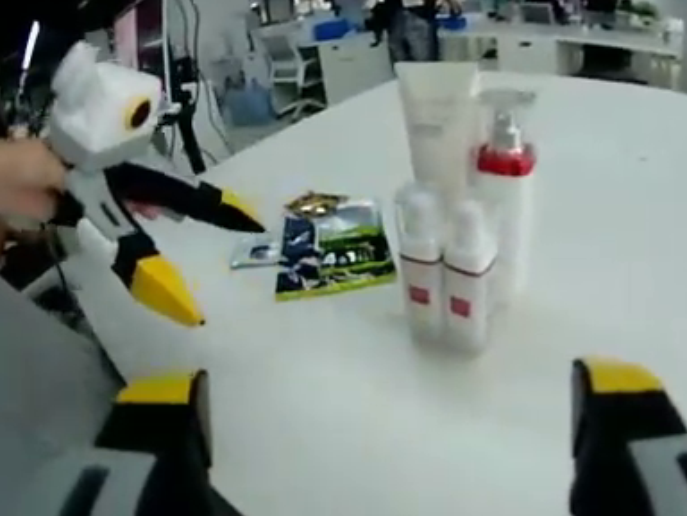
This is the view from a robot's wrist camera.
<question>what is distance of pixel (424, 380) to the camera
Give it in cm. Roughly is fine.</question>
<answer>25 cm</answer>
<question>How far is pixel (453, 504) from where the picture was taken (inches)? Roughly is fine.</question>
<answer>7 in</answer>
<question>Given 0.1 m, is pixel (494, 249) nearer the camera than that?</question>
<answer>No</answer>
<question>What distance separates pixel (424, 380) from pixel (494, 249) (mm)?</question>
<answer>103 mm</answer>
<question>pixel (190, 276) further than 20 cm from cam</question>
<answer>Yes</answer>
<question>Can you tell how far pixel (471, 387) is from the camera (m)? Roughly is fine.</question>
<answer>0.23 m</answer>
